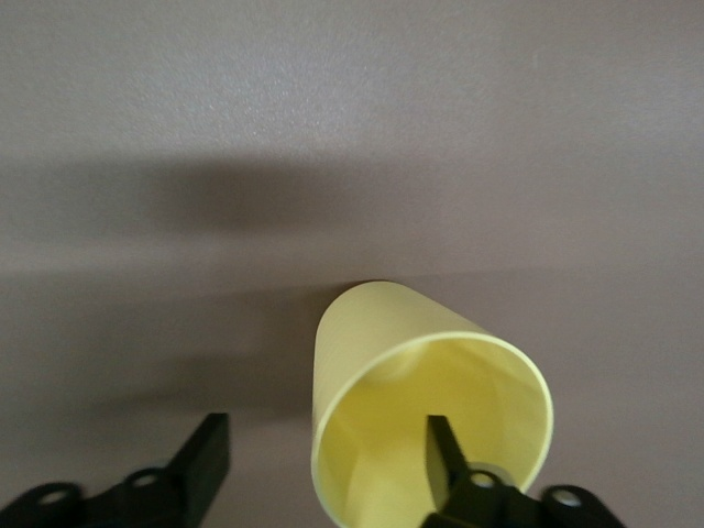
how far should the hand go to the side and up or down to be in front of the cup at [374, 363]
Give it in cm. Right: 1.6 cm and up: 3.9 cm
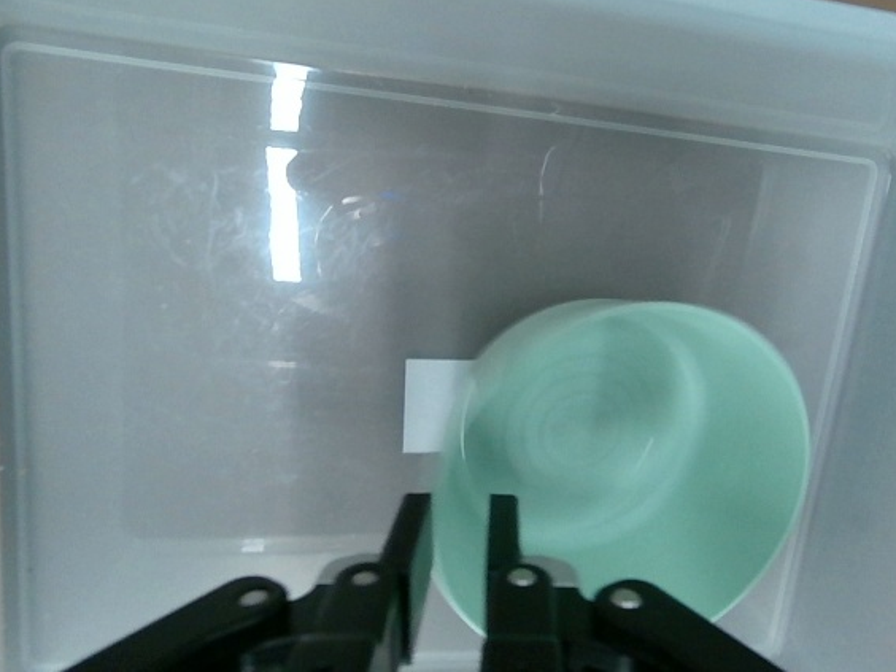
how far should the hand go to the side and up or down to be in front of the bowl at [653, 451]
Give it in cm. Right: 6.7 cm and up: 0.1 cm
